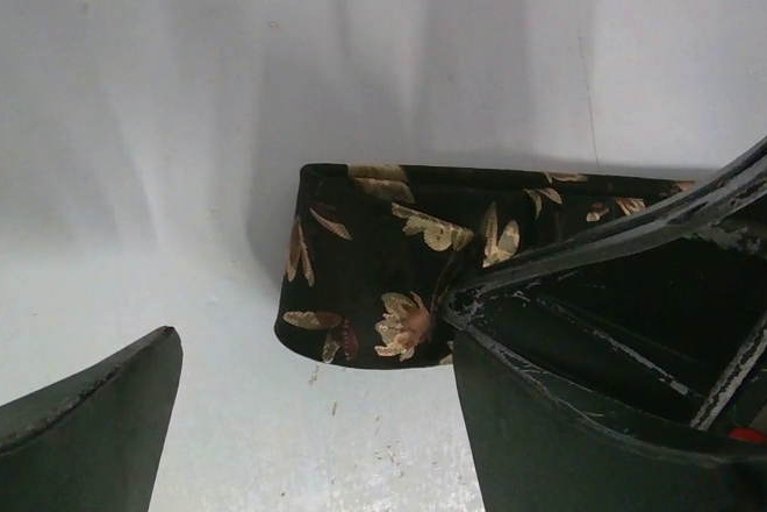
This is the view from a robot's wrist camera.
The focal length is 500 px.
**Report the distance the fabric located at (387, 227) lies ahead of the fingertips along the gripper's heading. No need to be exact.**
That'd be 30 millimetres.

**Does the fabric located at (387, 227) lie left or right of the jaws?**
It's right for the fabric located at (387, 227).

